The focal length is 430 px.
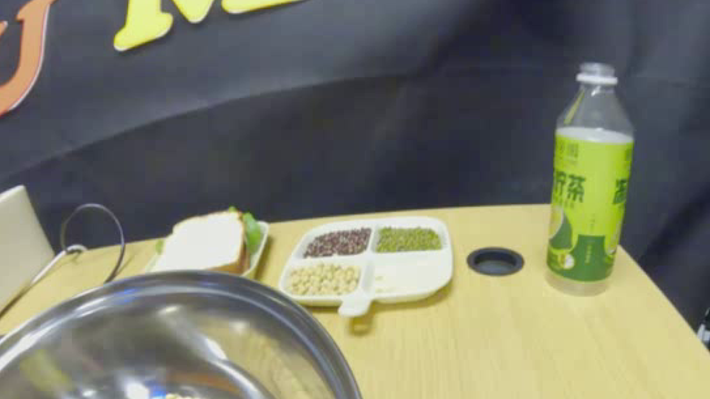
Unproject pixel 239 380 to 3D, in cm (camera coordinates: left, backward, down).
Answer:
(6.5, -20.0, 10.5)

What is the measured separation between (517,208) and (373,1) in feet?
1.350

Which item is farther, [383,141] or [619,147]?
[383,141]

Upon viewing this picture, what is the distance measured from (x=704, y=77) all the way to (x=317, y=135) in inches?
25.59

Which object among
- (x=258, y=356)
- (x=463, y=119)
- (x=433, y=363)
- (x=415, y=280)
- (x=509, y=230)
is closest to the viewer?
(x=258, y=356)

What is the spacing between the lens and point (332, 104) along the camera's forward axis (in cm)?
63.3

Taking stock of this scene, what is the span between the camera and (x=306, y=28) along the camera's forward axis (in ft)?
1.983

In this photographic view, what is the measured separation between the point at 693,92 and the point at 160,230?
3.142 ft

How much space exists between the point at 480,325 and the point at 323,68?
1.614 feet

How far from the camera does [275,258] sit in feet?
1.521

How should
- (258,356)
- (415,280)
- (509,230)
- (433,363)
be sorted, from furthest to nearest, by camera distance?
1. (509,230)
2. (415,280)
3. (433,363)
4. (258,356)

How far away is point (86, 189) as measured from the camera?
686 mm

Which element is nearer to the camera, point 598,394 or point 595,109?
point 598,394

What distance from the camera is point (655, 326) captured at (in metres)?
0.245

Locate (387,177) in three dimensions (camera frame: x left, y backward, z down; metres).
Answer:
(-0.050, -0.660, -0.040)

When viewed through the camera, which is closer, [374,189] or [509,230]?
[509,230]

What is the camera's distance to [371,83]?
61.7cm

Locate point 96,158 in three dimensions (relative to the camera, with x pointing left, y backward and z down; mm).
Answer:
(476, -671, -119)

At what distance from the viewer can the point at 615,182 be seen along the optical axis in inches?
10.47

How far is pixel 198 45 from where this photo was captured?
2.055 feet

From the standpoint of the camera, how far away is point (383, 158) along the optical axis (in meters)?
0.652

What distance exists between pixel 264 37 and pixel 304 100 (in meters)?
0.141

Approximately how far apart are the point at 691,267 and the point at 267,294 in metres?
0.785
